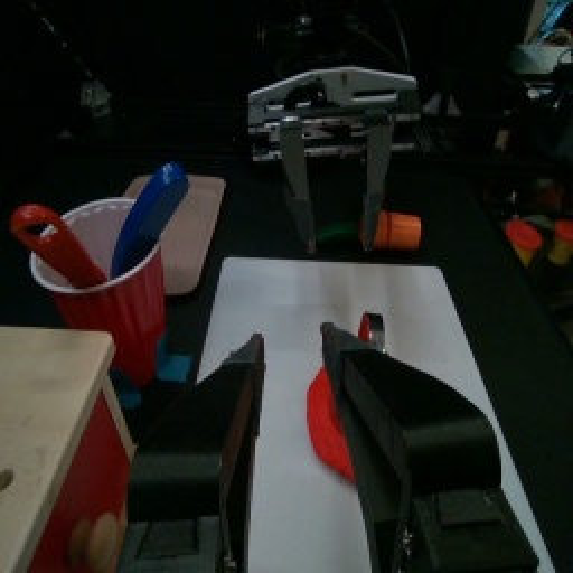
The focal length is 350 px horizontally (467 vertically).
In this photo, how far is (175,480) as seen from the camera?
7.0 cm

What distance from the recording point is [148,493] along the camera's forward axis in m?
0.069

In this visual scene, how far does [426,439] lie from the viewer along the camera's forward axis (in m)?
0.072

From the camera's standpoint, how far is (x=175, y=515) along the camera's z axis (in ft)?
0.227

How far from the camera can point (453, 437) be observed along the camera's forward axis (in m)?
0.072
